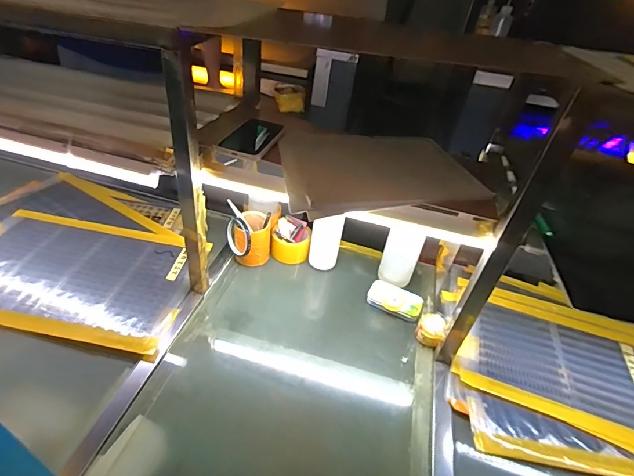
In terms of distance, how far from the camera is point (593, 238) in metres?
1.036

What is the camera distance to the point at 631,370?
802 mm

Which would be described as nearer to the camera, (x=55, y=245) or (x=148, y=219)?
(x=55, y=245)

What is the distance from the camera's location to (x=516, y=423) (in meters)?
0.667

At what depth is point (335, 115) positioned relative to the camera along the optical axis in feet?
5.368

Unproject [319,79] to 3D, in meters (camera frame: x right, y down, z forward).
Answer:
(0.007, -0.656, 1.564)

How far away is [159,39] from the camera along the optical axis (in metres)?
0.522

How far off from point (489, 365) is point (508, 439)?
0.137 metres

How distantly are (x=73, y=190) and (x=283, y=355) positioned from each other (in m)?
0.736

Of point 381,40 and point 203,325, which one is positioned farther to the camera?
point 381,40

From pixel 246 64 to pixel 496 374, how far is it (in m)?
0.777

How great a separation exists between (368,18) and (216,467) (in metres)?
2.207

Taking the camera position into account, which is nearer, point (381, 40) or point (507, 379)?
point (507, 379)

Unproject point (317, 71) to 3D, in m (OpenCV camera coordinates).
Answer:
(-0.003, -0.681, 1.544)

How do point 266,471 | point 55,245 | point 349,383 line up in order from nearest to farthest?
point 266,471 → point 349,383 → point 55,245

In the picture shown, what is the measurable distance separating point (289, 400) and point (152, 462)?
221 millimetres

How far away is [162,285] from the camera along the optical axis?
768mm

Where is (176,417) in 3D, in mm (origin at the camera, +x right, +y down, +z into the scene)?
(-226, 285, 582)

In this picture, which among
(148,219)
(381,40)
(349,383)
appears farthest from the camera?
(381,40)

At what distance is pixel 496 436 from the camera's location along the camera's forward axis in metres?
0.647

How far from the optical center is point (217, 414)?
59.3 cm

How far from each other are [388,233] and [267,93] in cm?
116.9

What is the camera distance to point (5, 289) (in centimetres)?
69.3
